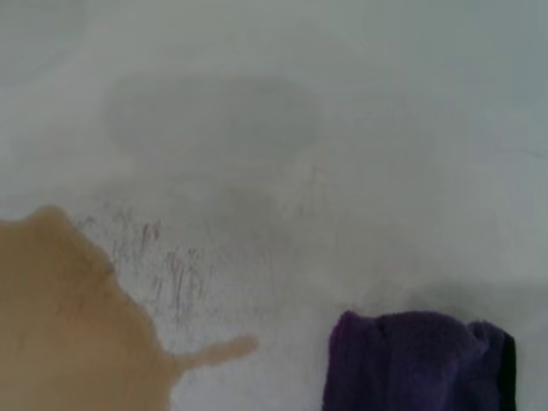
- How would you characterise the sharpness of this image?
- The image is somewhat blurry, with little fine detail.
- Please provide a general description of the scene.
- The image shows a pale, whitish surface with faint grey patches and reddish-brown marks. A brown, spill-like area with a narrow extension lies at the lower left. A dark purple item with a soft appearance is at the lower right.
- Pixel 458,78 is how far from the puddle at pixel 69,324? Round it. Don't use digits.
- twenty-five centimetres
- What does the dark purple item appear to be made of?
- It appears to be made of a soft, plush fabric.
